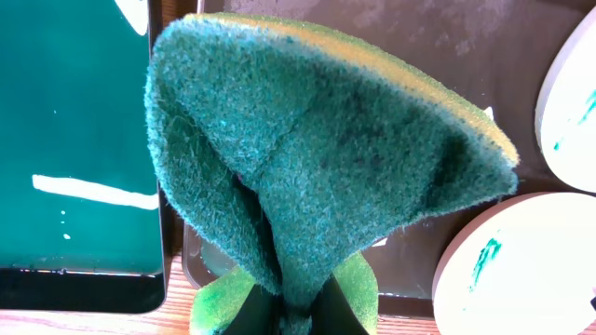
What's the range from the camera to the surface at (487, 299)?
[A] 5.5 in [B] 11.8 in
B
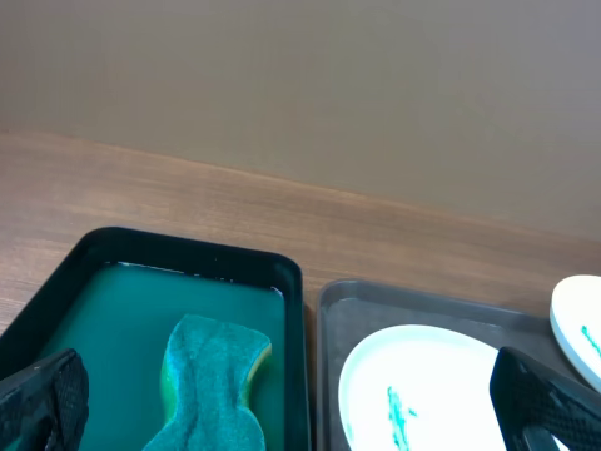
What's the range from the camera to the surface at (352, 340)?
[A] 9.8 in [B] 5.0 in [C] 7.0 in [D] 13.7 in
D
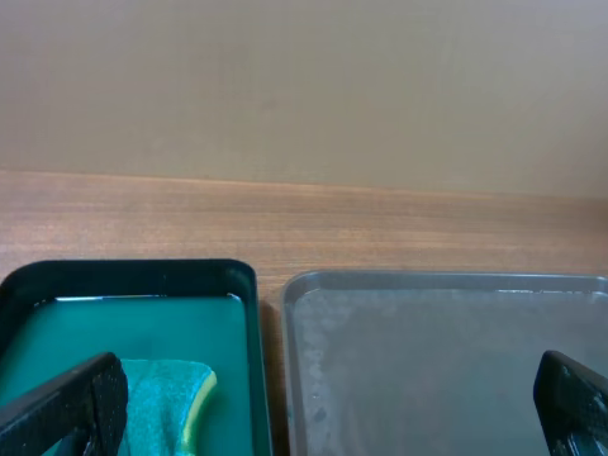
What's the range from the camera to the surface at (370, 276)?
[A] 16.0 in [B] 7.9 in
A
